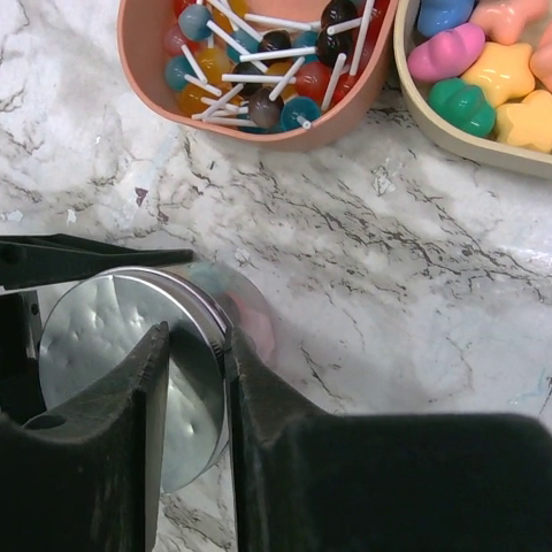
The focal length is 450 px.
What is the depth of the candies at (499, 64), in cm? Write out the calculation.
Actual size ≈ 2.1 cm
Opposite edges: (483, 50), (529, 92)
Size in the image = sqrt((529 - 483)^2 + (92 - 50)^2) = 62 px
Depth = focal length * actual size / size in the image = 450 * 2.1 / 62 = 15.2 cm
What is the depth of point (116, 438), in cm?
6.9
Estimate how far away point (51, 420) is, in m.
0.076
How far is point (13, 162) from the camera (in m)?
0.260
